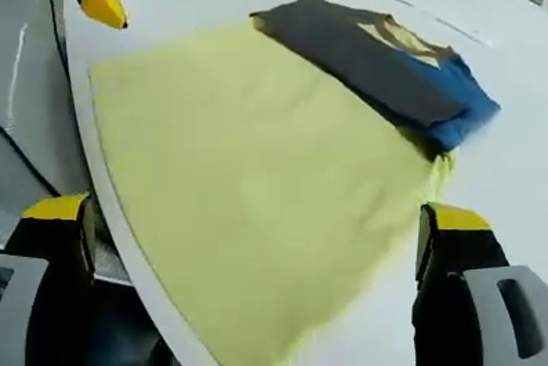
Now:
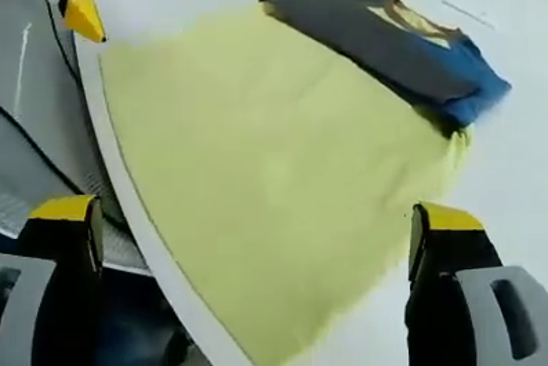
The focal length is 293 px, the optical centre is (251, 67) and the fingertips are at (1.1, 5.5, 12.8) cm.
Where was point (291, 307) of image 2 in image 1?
[267, 321]
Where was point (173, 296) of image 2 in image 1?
[151, 306]
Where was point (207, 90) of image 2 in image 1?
[195, 106]
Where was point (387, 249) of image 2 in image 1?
[363, 269]
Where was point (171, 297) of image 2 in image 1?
[150, 307]
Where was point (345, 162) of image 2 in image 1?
[325, 184]
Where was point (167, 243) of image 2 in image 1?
[147, 255]
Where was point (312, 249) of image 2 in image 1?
[289, 267]
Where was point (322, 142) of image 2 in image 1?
[303, 163]
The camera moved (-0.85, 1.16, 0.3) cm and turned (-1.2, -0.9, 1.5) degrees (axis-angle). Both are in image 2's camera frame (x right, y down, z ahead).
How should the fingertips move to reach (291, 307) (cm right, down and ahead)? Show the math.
Same point in image 1: (267, 321)
Lens distortion: too large to triangulate
Estimated depth ≈ 12.5 cm
Right of the camera ≈ 2.3 cm
Down from the camera ≈ 13.8 cm
From the fingertips = (right, down, depth) - fingertips = (2.3, 13.8, 12.5) - (1.1, 5.5, 12.8) = (1.2, 8.3, -0.3) cm
Would closing now pinch that exact spot? no
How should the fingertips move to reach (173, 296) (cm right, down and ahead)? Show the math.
Same point in image 1: (151, 306)
Lens distortion: too large to triangulate
Estimated depth ≈ 13.4 cm
Right of the camera ≈ -4.8 cm
Down from the camera ≈ 14.0 cm
From the fingertips = (right, down, depth) - fingertips = (-4.8, 14.0, 13.4) - (1.1, 5.5, 12.8) = (-5.9, 8.5, 0.6) cm
Would closing now pinch that exact spot? no
